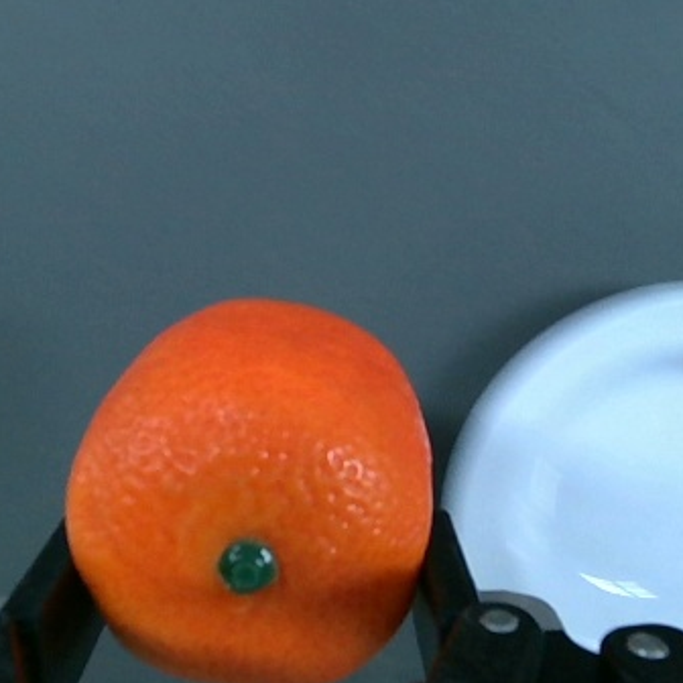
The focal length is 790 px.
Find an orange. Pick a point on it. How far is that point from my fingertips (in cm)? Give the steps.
Where the fingertips would meet: at (259, 583), depth ≈ 16.4 cm
Orange: at (251, 490), depth ≈ 11.6 cm
Ahead = object depth − fingertip depth = 11.6 − 16.4 = -4.8 cm
Right of the fingertips ≈ 0.2 cm
Down from the fingertips ≈ -3.2 cm
Distance = √(ahead² + right² + down²) = √((-4.8)² + 0.2² + (-3.2)²) = 5.8 cm
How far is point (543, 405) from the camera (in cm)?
36.7
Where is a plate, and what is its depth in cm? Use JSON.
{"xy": [679, 470], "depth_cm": 39.1}
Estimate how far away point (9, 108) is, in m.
0.344
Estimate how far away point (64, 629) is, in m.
0.131
